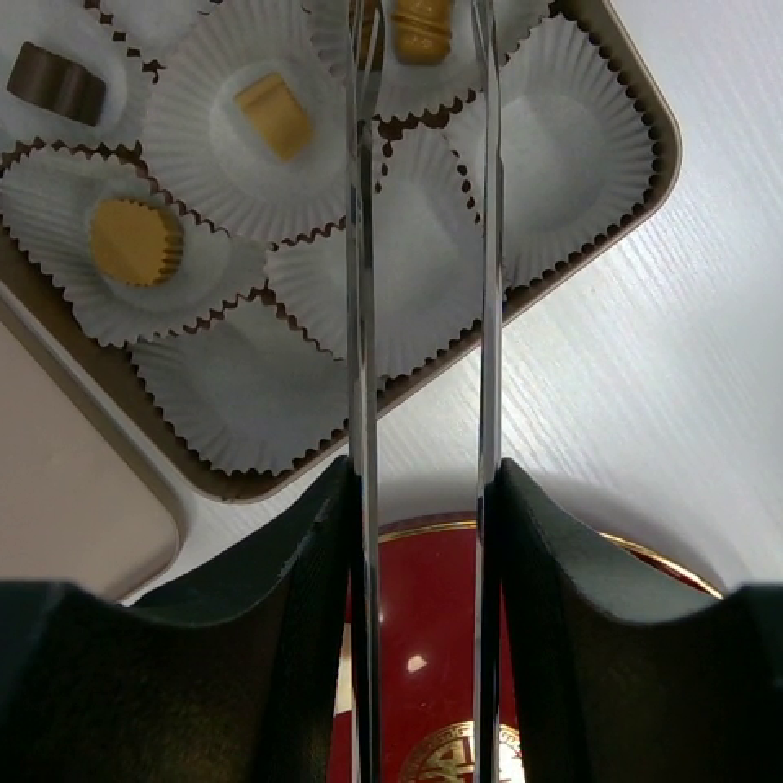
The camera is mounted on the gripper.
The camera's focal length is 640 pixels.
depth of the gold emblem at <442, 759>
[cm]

The camera is 30.2 cm from the gold emblem at <442, 759>.

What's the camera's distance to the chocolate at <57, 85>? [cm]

About 19.4 cm from the camera.

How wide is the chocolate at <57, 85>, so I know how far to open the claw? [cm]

Close to 1.6 cm.

